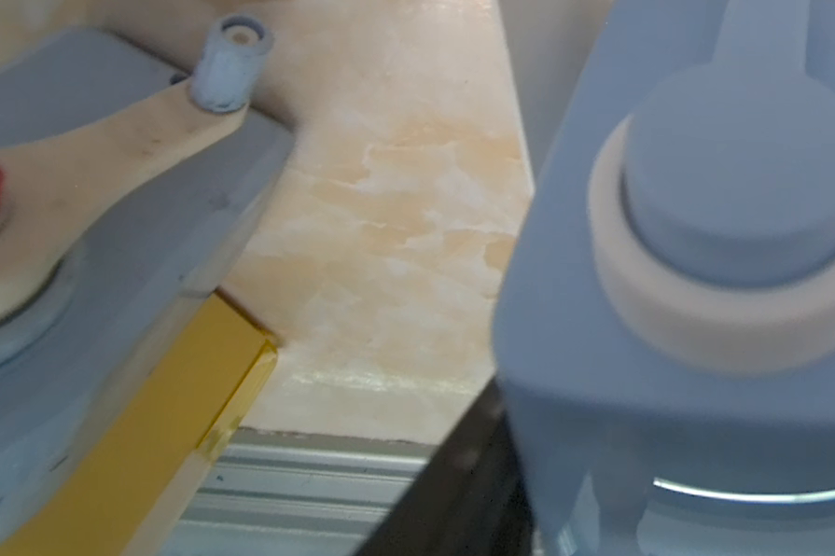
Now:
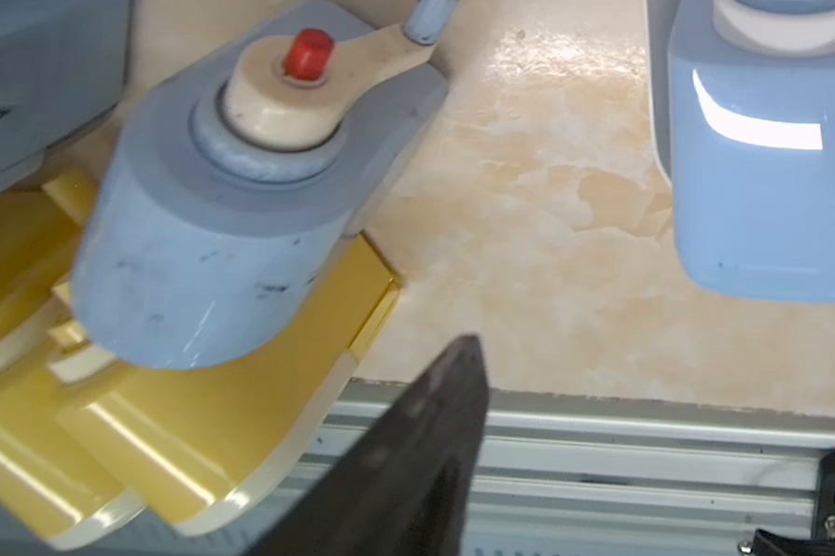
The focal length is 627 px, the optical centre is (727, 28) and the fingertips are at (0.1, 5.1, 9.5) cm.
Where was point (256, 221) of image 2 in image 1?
out of view
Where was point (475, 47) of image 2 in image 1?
[324, 90]
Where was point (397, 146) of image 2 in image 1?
[192, 258]
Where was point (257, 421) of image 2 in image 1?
out of view
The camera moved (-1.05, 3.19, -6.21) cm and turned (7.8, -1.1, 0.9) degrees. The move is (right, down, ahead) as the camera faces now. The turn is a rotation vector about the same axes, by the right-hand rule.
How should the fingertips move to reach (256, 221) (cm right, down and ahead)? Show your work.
Same point in image 1: out of view, so can't triangulate
Depth by eye ≈ 14.8 cm
Right of the camera ≈ -11.1 cm
Down from the camera ≈ 4.3 cm
Offset = (right, down, depth) - fingertips = (-11.1, 4.3, 14.8) - (0.1, 5.1, 9.5) = (-11.2, -0.8, 5.3) cm
Would the fingertips close on that exact spot? no
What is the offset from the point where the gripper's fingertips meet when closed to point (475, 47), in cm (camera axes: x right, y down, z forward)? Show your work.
Same point in image 1: (324, 90)
Lens distortion: small
Corrected for the turn = (324, 90) rotated by (-7.8, 1.1, -0.9) degrees = (333, 183)
Disparity in x = 333 - 475 = -142 px
Pixels from centre = 333 - 727 = -394 px
Depth = (focal length · move right - pixels from centre · move ahead) / disparity = (627 · (-1.05) - (-394) · (-6.21)) / (-142) = (-658.35 - 2446.74) / (-142) = -3105.09 / (-142) = 21.9 cm
Right of the camera = (x - centre x) · depth / focal length = (475 - 727) · 21.9 / 627 = -8.8 cm
Down from the camera = (y - centre y) · depth / focal length = (47 - 28) · 21.9 / 627 = 0.7 cm
Offset = (right, down, depth) - fingertips = (-8.8, 0.7, 21.9) - (0.1, 5.1, 9.5) = (-8.9, -4.4, 12.4) cm
Would the fingertips close on that exact spot? no
